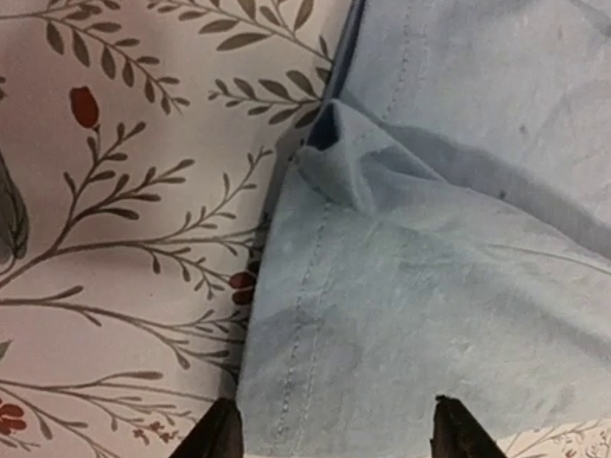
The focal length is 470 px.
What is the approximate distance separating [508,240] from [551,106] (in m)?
0.05

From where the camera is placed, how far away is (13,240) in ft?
0.34

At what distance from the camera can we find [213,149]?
112mm

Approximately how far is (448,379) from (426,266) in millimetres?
49

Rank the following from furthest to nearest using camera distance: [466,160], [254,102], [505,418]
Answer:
[505,418], [466,160], [254,102]

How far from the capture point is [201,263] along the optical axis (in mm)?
122

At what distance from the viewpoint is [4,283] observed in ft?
0.35

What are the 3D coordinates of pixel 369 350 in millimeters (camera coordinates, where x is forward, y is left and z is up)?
(146, -20, -38)

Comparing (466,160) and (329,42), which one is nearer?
(329,42)

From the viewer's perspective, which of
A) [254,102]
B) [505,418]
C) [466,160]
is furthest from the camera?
[505,418]

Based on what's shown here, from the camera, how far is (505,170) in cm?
14.1

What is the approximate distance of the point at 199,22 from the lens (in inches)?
3.97

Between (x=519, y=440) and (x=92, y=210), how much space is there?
0.689 ft

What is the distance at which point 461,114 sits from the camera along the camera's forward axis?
0.424 feet

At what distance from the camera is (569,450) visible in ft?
0.74

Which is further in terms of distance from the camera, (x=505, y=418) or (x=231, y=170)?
(x=505, y=418)

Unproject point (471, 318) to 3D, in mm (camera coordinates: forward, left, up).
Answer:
(154, -56, -31)

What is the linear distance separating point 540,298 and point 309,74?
4.70 inches

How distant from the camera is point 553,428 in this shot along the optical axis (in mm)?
209

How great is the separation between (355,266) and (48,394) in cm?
9.9

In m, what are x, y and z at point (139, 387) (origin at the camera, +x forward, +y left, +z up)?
(0.129, 0.048, -0.047)

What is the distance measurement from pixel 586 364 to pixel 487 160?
0.401 ft

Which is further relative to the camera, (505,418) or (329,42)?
(505,418)
